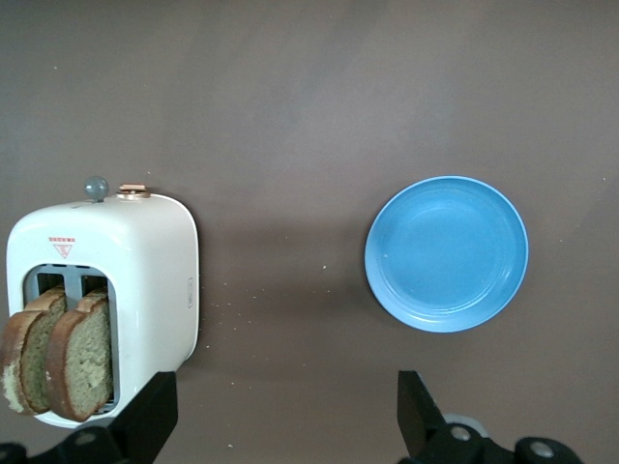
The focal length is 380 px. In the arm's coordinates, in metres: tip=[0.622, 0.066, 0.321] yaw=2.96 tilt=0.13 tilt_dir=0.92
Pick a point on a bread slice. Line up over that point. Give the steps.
Bread slice: at (29, 328)
Spot straight below the gripper: (319, 233)
Gap right in the image ≈ -0.234 m
Gap up in the image ≈ -0.038 m
Image right, in the arm's axes = (cos(yaw), sin(yaw)) = (cos(2.96), sin(2.96)) = (-0.984, 0.181)
Image up, in the arm's axes = (-sin(yaw), cos(yaw)) = (-0.181, -0.984)
Move = gap right × image right + gap up × image up = -0.234 × (-0.984, 0.181) + (-0.038) × (-0.181, -0.984) = (0.237, -0.005) m
Target = tip + move = (0.622, 0.066) + (0.237, -0.005) = (0.859, 0.061) m
Distance to move = √(0.237² + (-0.005)²) = 0.237 m
Lined up already (within 0.02 m)? 0.237 ≥ 0.02, so no
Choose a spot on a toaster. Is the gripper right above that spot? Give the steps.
Toaster: at (130, 241)
Spot straight below the gripper: (319, 233)
Gap right in the image ≈ -0.164 m
Gap up in the image ≈ 0.026 m, after correcting for the viewing angle (in raw pixels, the point is below the landing spot)
Image right, in the arm's axes = (cos(yaw), sin(yaw)) = (cos(2.96), sin(2.96)) = (-0.984, 0.181)
Image up, in the arm's axes = (-sin(yaw), cos(yaw)) = (-0.181, -0.984)
Move = gap right × image right + gap up × image up = -0.164 × (-0.984, 0.181) + 0.026 × (-0.181, -0.984) = (0.157, -0.055) m
Target = tip + move = (0.622, 0.066) + (0.157, -0.055) = (0.779, 0.011) m
Distance to move = √(0.157² + (-0.055)²) = 0.166 m
Lined up (within 0.02 m)? 0.166 ≥ 0.02, so no
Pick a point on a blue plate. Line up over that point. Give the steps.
Blue plate: at (448, 244)
Spot straight below the gripper: (319, 233)
Gap right in the image ≈ 0.165 m
Gap up in the image ≈ -0.016 m
Image right, in the arm's axes = (cos(yaw), sin(yaw)) = (cos(2.96), sin(2.96)) = (-0.984, 0.181)
Image up, in the arm's axes = (-sin(yaw), cos(yaw)) = (-0.181, -0.984)
Move = gap right × image right + gap up × image up = 0.165 × (-0.984, 0.181) + (-0.016) × (-0.181, -0.984) = (-0.159, 0.046) m
Target = tip + move = (0.622, 0.066) + (-0.159, 0.046) = (0.463, 0.112) m
Distance to move = √((-0.159)² + 0.046²) = 0.166 m
Lined up already (within 0.02 m)? 0.166 ≥ 0.02, so no
